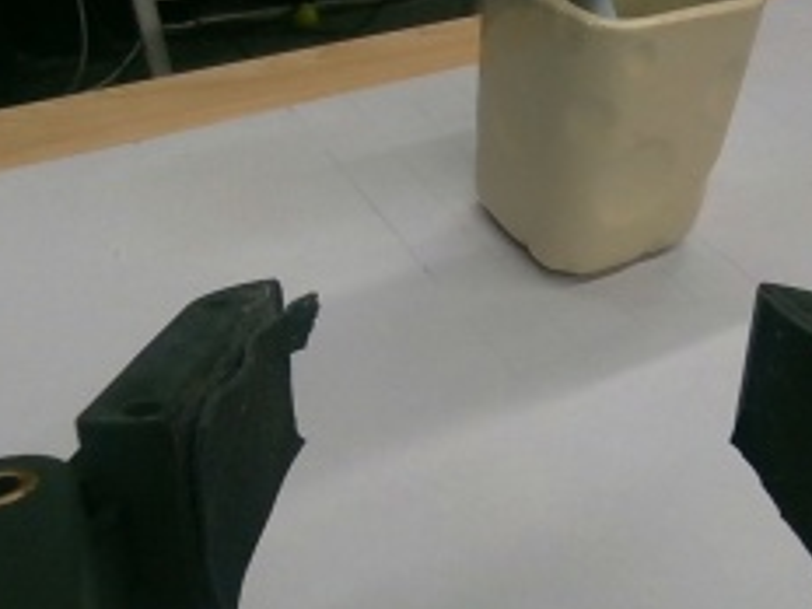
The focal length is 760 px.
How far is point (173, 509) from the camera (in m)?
0.076
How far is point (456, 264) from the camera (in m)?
0.322
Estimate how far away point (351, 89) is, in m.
0.456
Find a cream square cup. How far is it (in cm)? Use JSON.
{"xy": [607, 89], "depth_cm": 24.9}
